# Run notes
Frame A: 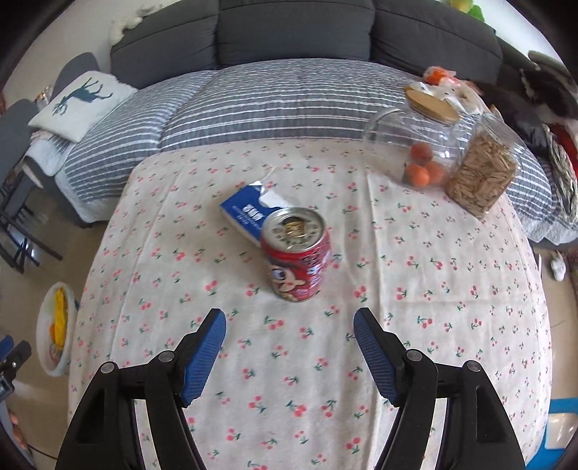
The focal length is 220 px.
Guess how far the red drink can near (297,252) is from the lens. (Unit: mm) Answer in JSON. {"value_mm": 153}
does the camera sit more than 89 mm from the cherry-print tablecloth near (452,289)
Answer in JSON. {"value": true}
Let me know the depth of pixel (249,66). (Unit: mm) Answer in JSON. {"value_mm": 528}
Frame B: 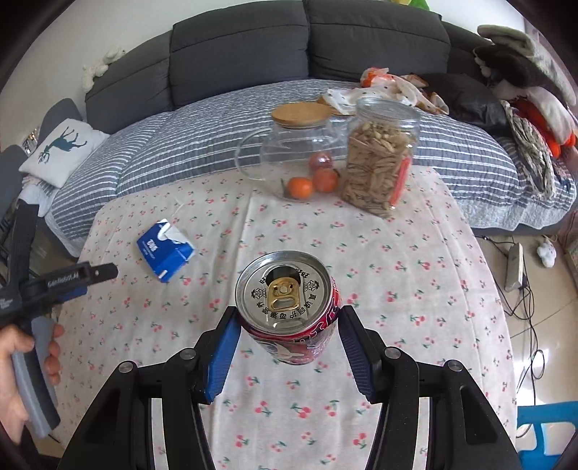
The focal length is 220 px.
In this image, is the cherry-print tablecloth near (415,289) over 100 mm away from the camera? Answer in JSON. {"value": true}
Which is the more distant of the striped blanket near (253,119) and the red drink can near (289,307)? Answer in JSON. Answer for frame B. {"value": "striped blanket"}
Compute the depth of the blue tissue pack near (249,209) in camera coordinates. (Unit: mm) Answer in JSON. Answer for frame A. {"value_mm": 253}
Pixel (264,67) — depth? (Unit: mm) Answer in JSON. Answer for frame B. {"value_mm": 608}
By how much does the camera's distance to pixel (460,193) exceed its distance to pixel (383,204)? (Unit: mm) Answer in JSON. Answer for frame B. {"value_mm": 133}
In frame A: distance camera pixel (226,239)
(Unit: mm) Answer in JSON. {"value_mm": 259}
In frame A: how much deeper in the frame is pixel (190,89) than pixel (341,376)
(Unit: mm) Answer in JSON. {"value_mm": 326}
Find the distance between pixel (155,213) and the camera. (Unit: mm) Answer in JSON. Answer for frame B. {"value_mm": 363}
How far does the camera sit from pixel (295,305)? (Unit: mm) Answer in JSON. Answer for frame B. {"value_mm": 100}
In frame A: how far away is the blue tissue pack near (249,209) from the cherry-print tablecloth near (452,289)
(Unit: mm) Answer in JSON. {"value_mm": 258}
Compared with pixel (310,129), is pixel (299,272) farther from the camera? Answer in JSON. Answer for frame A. {"value": false}
